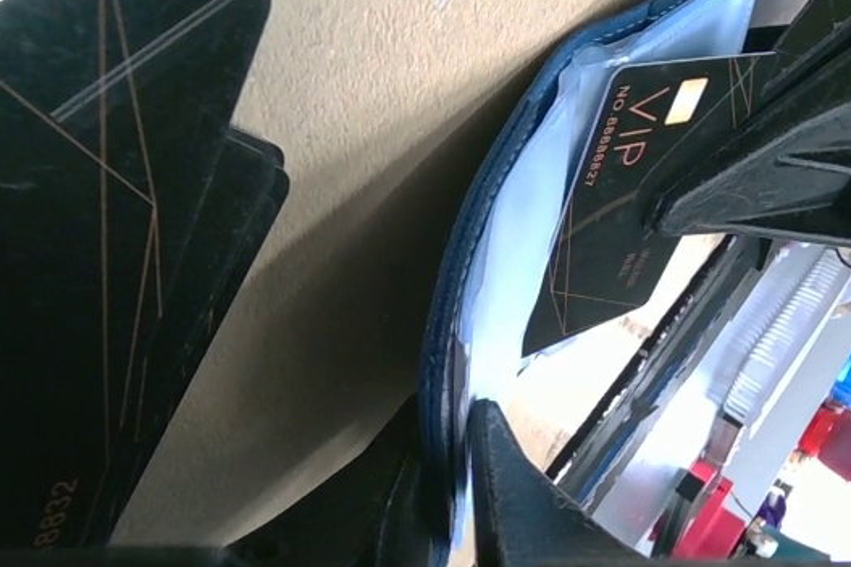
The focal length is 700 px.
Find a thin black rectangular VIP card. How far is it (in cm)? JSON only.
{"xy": [609, 257], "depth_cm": 18.4}
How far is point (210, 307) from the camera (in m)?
0.08
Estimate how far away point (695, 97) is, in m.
0.16
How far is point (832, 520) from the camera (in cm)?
265.0
